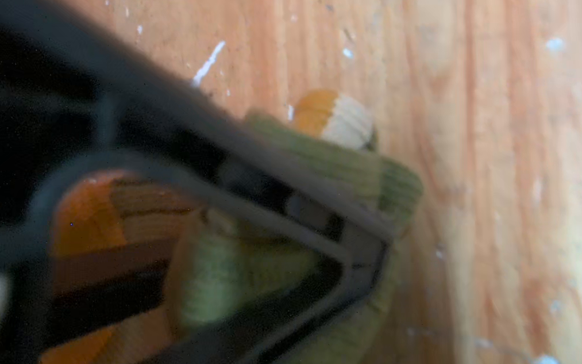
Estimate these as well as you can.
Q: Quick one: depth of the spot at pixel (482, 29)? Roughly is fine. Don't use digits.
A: Eighty-seven millimetres
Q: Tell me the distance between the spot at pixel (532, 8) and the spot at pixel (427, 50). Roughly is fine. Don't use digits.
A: Twenty-one millimetres
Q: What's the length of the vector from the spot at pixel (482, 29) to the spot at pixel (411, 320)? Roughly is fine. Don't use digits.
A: Sixty-four millimetres
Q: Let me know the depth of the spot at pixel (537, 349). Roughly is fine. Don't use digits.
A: Eighty-five millimetres
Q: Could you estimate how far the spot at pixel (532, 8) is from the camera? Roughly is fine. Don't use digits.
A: Eighty-two millimetres
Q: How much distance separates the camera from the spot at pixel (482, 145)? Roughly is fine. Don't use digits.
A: Eighty-eight millimetres
